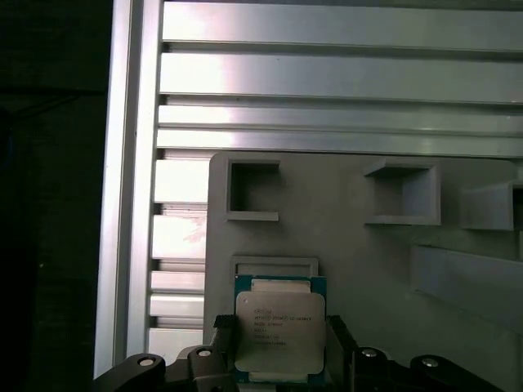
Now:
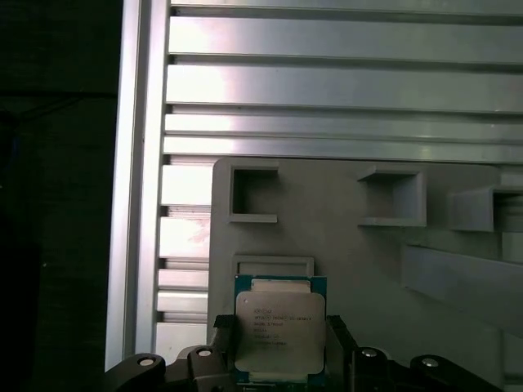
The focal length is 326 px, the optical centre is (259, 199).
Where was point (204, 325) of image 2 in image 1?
[200, 330]
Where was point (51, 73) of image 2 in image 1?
[48, 71]
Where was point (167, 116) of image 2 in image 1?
[160, 107]
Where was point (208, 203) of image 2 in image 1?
[205, 201]
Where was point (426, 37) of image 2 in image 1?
[437, 23]
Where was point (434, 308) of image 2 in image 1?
[446, 312]
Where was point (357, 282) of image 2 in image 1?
[364, 284]
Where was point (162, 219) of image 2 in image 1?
[155, 217]
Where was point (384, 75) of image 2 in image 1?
[392, 64]
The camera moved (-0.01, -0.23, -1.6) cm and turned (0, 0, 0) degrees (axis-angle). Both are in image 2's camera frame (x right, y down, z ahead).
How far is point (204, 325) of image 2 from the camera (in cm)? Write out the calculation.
In image 1: (200, 330)
Lens distortion: small
Corrected for the turn = (200, 330) rotated by (0, 0, 0) degrees = (200, 330)
Parallax in y = 330 - 325 = 5 px, too small to triangulate
Depth by eye ~ 24.2 cm
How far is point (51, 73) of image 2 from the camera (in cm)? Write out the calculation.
In image 1: (48, 71)
Lens distortion: small
Corrected for the turn = (48, 71) rotated by (0, 0, 0) degrees = (48, 71)
Parallax in x = 48 - 51 = -3 px, too small to triangulate
Depth by eye ~ 111.7 cm
